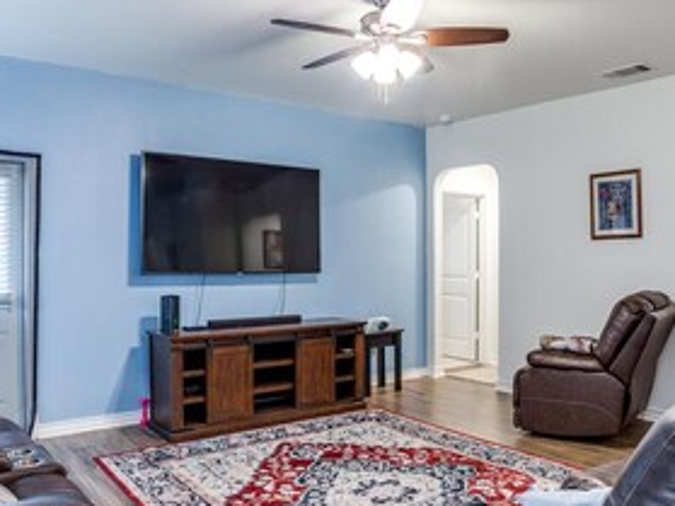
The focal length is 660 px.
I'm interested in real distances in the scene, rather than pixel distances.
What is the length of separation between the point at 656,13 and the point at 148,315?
390 cm

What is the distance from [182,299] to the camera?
519cm

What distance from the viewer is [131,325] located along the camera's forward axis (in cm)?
495

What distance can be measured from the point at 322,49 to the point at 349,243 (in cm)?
233

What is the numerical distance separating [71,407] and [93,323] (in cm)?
61

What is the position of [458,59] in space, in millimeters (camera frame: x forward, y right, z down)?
(4405, 810, -1285)

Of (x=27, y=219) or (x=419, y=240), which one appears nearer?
(x=27, y=219)

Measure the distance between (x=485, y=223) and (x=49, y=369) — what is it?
5.06 metres

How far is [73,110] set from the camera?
472cm

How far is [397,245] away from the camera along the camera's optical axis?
258 inches

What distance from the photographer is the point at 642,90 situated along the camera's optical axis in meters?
5.02

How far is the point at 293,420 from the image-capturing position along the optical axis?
4955 millimetres

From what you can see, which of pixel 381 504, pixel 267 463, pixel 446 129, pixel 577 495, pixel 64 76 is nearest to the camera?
pixel 577 495

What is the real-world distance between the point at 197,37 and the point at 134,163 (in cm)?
136

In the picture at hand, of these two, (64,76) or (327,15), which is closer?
(327,15)

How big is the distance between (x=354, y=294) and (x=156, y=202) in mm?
2123

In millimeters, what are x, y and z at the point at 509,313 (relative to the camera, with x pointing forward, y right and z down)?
(6020, 1578, 557)

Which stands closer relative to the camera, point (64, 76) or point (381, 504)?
point (381, 504)

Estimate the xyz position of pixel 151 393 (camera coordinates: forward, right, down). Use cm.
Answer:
(492, -137, 104)

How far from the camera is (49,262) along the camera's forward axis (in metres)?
4.62

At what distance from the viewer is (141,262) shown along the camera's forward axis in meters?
4.91

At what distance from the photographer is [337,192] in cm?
611

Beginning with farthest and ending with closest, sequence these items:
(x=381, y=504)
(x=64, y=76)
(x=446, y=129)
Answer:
(x=446, y=129), (x=64, y=76), (x=381, y=504)
